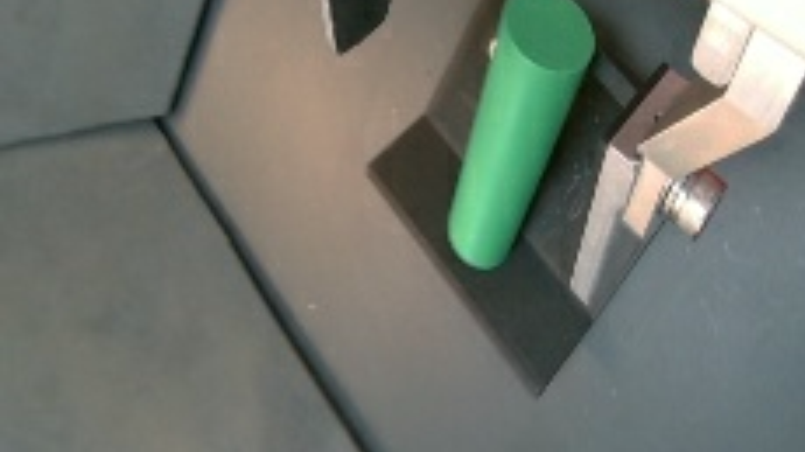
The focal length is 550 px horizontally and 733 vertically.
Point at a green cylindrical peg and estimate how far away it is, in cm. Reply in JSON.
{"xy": [547, 43], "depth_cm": 18.2}
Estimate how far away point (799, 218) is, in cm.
22.0
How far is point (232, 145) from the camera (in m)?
0.38
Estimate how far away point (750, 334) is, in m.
0.23
